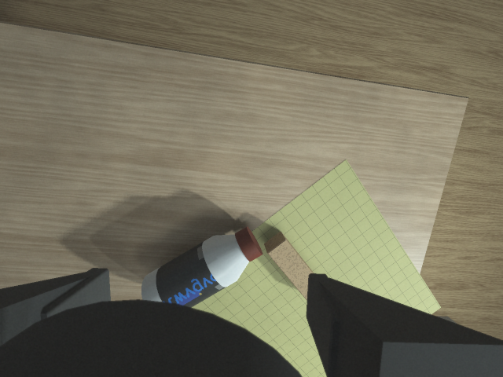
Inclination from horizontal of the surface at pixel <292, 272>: 0 deg
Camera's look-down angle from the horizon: 78 deg
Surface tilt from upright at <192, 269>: 52 deg
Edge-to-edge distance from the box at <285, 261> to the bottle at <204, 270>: 0.6 centimetres
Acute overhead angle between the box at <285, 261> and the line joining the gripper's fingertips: 51 deg
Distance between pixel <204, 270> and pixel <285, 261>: 8.0 centimetres
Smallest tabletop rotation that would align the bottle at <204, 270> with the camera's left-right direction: 30 deg
